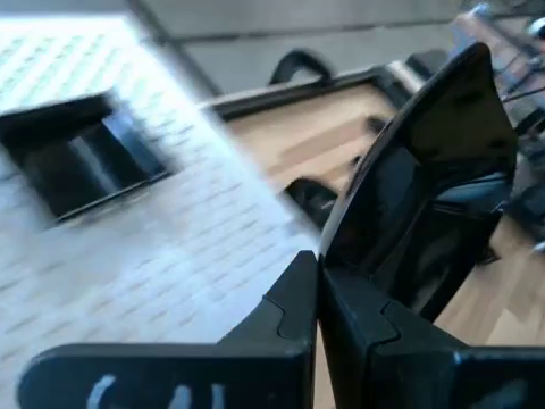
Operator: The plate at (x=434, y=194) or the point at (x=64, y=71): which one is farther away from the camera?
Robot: The point at (x=64, y=71).
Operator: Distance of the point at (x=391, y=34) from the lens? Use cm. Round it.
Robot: 366 centimetres.
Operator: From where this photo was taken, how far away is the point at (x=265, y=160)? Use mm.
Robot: 473 millimetres.
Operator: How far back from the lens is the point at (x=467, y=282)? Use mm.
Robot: 473 millimetres.
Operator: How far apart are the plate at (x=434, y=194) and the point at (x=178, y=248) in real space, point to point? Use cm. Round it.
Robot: 11 centimetres.
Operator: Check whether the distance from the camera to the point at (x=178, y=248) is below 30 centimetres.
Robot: Yes.
